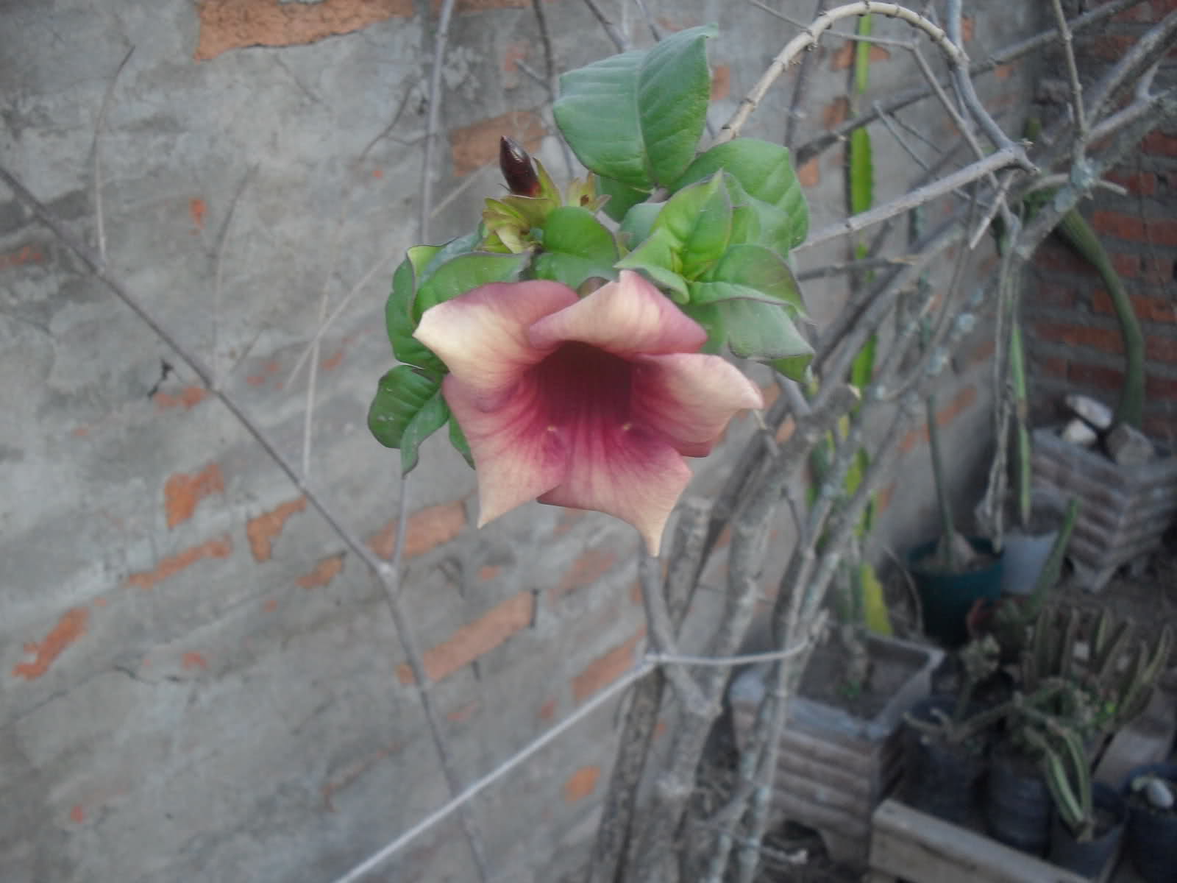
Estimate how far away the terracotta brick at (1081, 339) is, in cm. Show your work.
Endpoints: (1029, 337), (1122, 338)
Actual size ≈ 18.0 cm
Size in pixels = √((1122 − 1029)² + (338 − 337)²) = 93 px
Focal length ≈ 1290 px
Depth = focal length × actual size / size in pixels = 1290 × 18.0 / 93 = 249.7 cm
